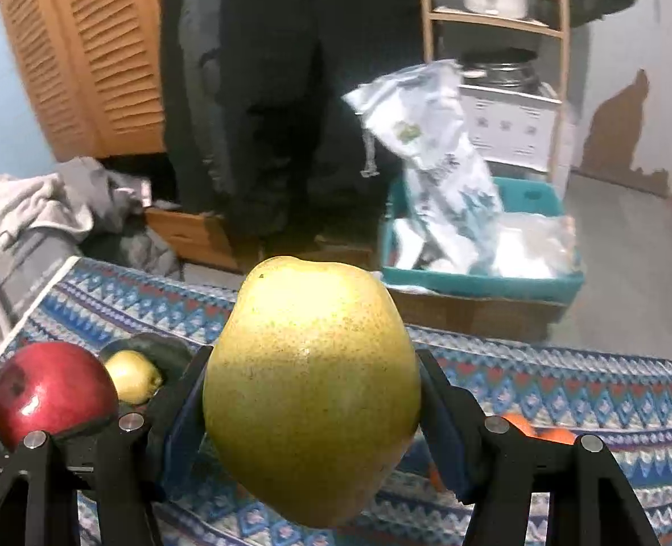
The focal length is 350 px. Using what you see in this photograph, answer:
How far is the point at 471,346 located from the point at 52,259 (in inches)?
31.17

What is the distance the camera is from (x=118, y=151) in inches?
32.61

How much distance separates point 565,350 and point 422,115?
0.417 metres

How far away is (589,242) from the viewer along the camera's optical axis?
3.359 ft

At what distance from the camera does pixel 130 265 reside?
35.90 inches

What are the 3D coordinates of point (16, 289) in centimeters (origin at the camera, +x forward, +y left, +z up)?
(49.2, 64.5, -3.9)

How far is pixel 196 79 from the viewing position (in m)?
0.526

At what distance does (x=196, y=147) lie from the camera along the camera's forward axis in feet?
2.096

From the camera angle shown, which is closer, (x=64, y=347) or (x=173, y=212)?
(x=64, y=347)

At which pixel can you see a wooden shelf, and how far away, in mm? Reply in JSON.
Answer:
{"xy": [492, 19], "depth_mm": 504}

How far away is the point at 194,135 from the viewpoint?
2.020ft

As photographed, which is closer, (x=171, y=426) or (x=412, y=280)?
(x=171, y=426)

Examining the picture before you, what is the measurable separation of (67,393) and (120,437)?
8.8 cm

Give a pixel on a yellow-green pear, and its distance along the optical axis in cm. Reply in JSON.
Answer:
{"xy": [309, 399], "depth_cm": 7.5}

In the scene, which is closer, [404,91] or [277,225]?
[404,91]

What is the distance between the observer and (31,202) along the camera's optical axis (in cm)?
52.1

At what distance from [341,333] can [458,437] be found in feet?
0.121

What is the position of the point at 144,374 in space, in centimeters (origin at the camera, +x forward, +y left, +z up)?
(38.3, 24.0, -13.0)

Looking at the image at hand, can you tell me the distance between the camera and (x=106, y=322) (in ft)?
1.629
